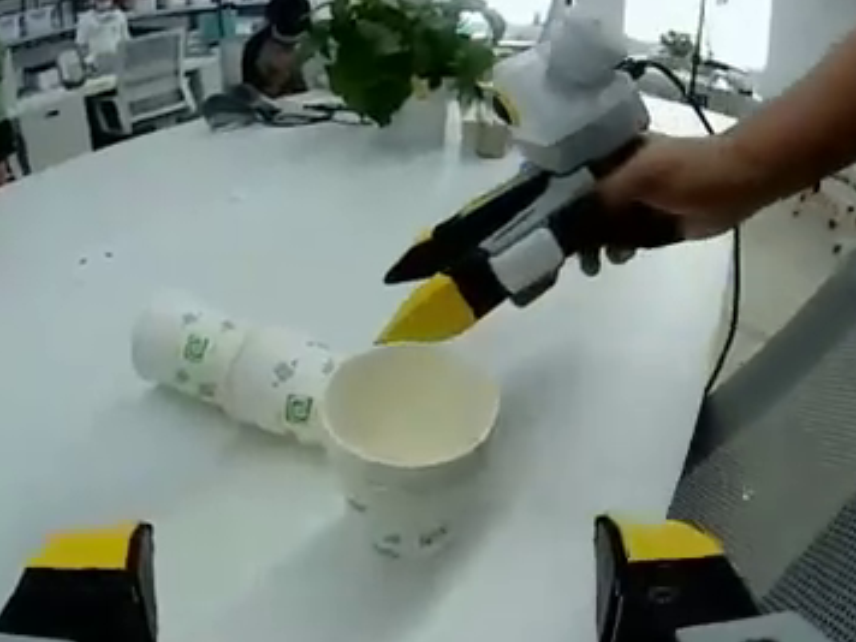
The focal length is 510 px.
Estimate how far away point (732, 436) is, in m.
0.293
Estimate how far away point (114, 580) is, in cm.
7.3
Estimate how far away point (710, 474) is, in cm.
28.8
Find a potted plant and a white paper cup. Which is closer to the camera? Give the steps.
Potted plant: at (393, 54), depth: about 73.4 cm
White paper cup: at (280, 373), depth: about 29.2 cm
Depths: 29.2 < 73.4
Closer: white paper cup
